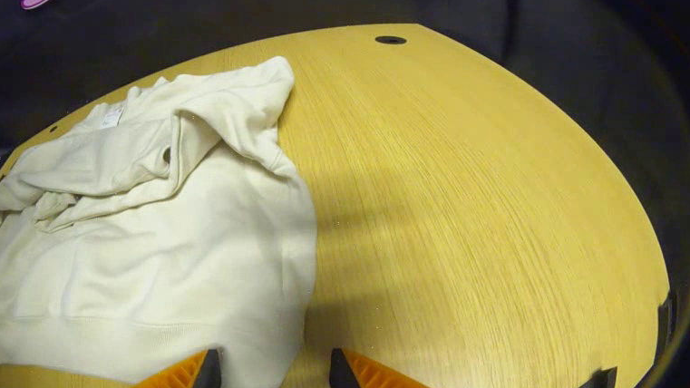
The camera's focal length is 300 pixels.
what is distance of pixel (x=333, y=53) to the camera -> Roughly 419 millimeters.
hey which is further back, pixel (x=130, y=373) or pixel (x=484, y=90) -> Pixel (x=484, y=90).
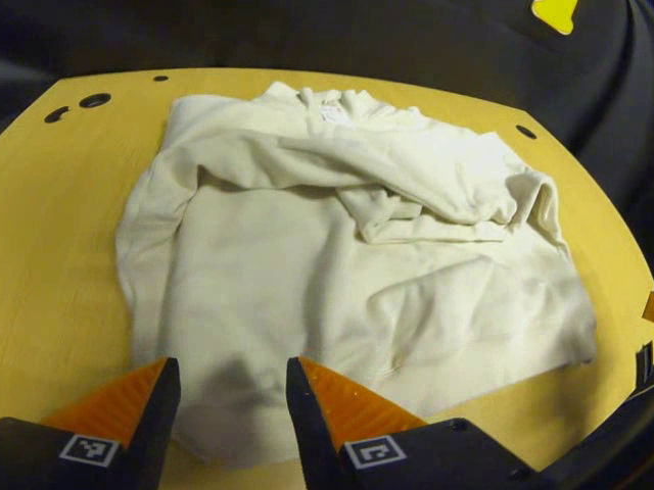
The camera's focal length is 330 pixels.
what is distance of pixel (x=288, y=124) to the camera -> Roughly 351 millimeters.
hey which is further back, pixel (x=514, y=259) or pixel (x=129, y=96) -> Pixel (x=129, y=96).
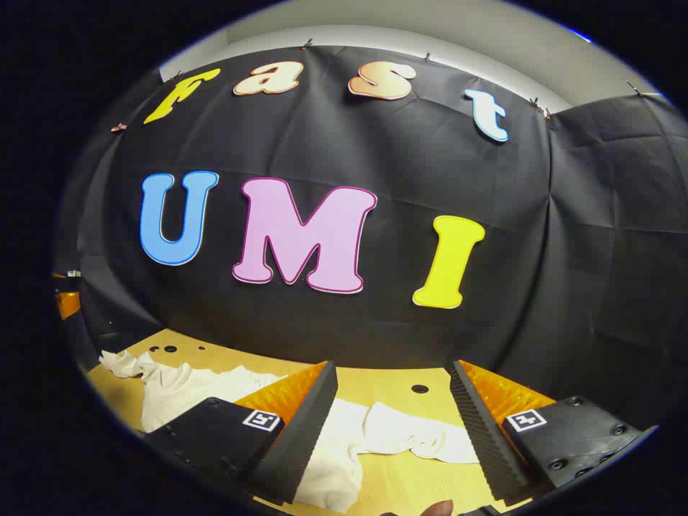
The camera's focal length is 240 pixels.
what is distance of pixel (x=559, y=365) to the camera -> Roughly 405 millimeters.
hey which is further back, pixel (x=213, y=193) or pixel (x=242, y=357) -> Pixel (x=242, y=357).
